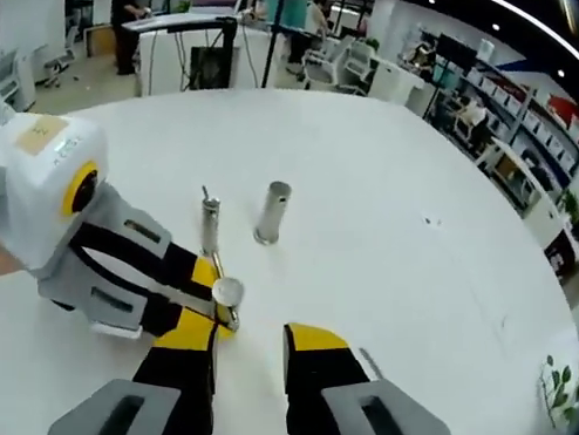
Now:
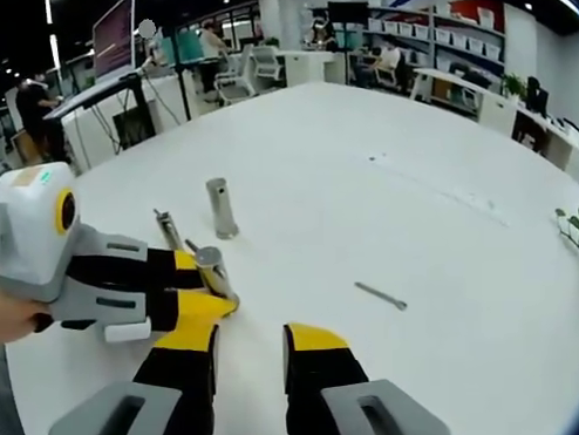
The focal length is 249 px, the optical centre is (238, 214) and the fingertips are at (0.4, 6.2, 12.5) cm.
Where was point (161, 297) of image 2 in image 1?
[163, 306]
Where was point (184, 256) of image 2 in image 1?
[206, 267]
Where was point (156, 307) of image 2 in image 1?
[154, 315]
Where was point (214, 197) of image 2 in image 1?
[272, 199]
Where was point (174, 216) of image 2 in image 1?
[221, 206]
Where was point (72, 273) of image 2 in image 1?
[75, 246]
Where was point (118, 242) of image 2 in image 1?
[140, 222]
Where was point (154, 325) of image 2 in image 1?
[147, 332]
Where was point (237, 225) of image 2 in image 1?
[278, 235]
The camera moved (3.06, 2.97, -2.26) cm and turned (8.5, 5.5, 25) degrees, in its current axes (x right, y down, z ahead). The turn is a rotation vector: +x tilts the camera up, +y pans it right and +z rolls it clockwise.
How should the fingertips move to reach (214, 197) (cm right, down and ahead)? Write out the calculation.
Match in image 1: (272, 199)
Lens distortion: small
Without the rotation = (272, 199) rotated by (-8.5, -5.5, -25) degrees = (247, 227)
Shift in x = 247 - 214 = 33 px
Pixels from centre = 247 - 238 = 9 px
Depth = (focal length · move right - pixels from centre · move ahead) / shift = (249 · 3.06 - 9 · (-2.26)) / 33 = (761.94 - (-20.34)) / 33 = 782.28 / 33 = 23.7 cm
Right of the camera = (x - centre x) · depth / focal length = (214 - 238) · 23.7 / 249 = -2.3 cm
Down from the camera = (y - centre y) · depth / focal length = (197 - 214) · 23.7 / 249 = -1.6 cm
From the fingertips = (right, down, depth) - fingertips = (-2.3, -1.6, 23.7) - (0.4, 6.2, 12.5) = (-2.7, -7.8, 11.2) cm
Between the fingers? no
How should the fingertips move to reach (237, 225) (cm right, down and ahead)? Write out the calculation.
Match in image 1: (278, 235)
Lens distortion: small
Without the rotation = (278, 235) rotated by (-8.5, -5.5, -25) degrees = (268, 257)
Shift in y = 257 - 225 = 32 px
Pixels from centre = 257 - 214 = 43 px
Depth = (focal length · move down - pixels from centre · move ahead) / shift = (249 · 2.97 - 43 · (-2.26)) / 32 = (739.53 - (-97.18)) / 32 = 836.71 / 32 = 26.1 cm
Right of the camera = (x - centre x) · depth / focal length = (237 - 238) · 26.1 / 249 = -0.1 cm
Down from the camera = (y - centre y) · depth / focal length = (225 - 214) · 26.1 / 249 = 1.2 cm
From the fingertips = (right, down, depth) - fingertips = (-0.1, 1.2, 26.1) - (0.4, 6.2, 12.5) = (-0.5, -5.0, 13.6) cm
Between the fingers? no
